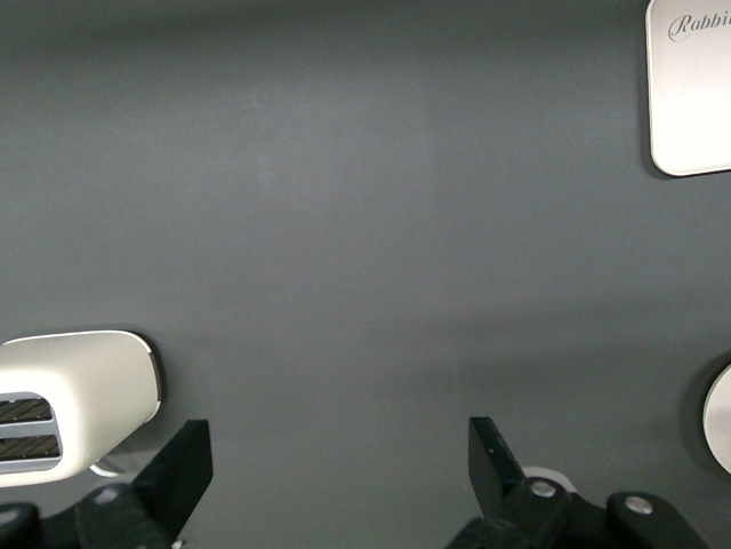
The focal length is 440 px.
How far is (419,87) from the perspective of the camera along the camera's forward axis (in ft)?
1.788

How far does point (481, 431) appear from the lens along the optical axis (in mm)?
137

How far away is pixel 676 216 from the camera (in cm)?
55.2

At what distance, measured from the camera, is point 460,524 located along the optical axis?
625 millimetres

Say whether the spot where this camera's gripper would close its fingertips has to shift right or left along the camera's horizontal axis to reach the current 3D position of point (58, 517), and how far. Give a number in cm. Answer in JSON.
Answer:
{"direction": "left", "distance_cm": 6.5}

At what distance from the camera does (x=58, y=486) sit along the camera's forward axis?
649 mm

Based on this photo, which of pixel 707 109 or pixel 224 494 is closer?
pixel 707 109

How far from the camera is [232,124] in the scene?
56.2 centimetres

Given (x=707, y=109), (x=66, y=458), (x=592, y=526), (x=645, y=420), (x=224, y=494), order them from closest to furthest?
1. (x=592, y=526)
2. (x=66, y=458)
3. (x=707, y=109)
4. (x=645, y=420)
5. (x=224, y=494)

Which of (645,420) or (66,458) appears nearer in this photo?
(66,458)

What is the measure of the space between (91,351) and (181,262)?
0.494 ft

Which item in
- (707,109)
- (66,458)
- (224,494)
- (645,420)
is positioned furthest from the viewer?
(224,494)

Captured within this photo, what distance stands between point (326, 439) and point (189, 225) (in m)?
0.346

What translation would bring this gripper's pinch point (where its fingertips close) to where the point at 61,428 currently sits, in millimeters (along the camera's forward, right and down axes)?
(285, -305, 90)

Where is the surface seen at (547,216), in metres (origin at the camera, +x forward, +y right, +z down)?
(0.559, 0.226, -0.079)

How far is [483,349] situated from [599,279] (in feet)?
0.566

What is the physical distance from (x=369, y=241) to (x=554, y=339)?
0.903 ft

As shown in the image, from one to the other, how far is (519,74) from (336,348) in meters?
0.415

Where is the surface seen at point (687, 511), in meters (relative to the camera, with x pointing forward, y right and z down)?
(0.606, 0.438, 0.320)

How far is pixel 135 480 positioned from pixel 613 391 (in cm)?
61.9

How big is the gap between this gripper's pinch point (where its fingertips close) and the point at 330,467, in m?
0.504

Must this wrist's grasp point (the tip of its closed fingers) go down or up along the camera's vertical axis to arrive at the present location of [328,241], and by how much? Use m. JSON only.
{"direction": "up", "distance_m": 0.111}

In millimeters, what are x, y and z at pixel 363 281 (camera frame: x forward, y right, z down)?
(583, -7, 3)

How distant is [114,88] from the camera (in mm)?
563

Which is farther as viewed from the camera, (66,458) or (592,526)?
(66,458)

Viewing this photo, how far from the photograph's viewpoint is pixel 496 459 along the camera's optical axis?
0.396ft

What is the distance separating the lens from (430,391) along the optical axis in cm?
60.0
